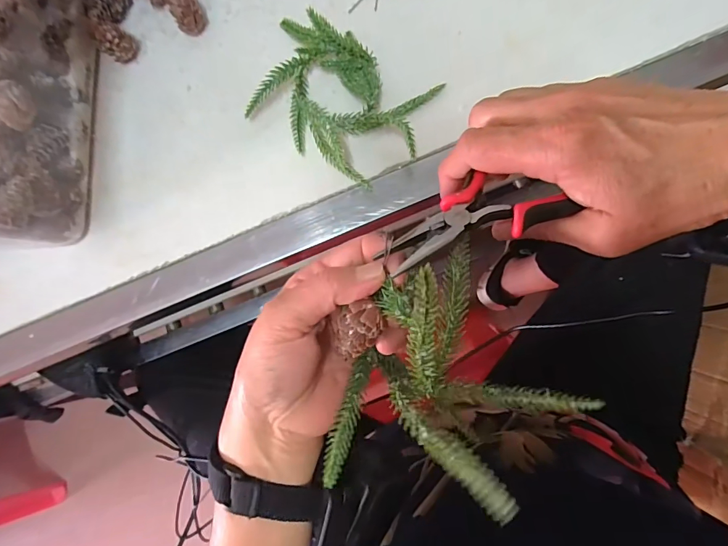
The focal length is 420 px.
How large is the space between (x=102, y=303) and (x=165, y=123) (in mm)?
145

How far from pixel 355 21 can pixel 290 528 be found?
1.135 ft

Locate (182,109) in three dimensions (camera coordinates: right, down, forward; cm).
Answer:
(-14.2, -12.8, 32.3)

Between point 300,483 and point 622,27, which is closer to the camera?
point 300,483

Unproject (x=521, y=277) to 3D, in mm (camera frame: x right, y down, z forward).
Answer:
(293, 9, 778)

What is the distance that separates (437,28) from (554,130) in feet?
0.578

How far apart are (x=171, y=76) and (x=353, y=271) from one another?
25.1 centimetres

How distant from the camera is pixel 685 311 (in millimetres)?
437

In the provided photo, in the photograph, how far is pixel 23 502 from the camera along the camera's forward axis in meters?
1.015

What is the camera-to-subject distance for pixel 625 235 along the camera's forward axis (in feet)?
0.601

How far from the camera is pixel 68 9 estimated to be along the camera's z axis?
0.307 m

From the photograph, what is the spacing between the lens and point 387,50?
31.1 cm

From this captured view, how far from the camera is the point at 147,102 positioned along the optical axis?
1.072 feet

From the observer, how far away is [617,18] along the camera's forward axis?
0.297 m

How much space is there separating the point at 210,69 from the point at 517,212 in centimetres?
26.8

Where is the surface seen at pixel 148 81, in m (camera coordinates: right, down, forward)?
(-0.172, -0.153, 0.329)

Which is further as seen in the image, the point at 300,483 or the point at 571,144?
the point at 300,483

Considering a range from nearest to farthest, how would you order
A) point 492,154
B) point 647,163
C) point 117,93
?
point 647,163, point 492,154, point 117,93

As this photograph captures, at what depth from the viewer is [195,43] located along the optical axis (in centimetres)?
32.8

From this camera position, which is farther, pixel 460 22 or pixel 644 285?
pixel 644 285

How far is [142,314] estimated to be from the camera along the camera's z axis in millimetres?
310

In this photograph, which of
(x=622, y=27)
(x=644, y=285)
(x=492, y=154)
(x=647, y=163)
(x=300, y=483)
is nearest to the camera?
(x=647, y=163)
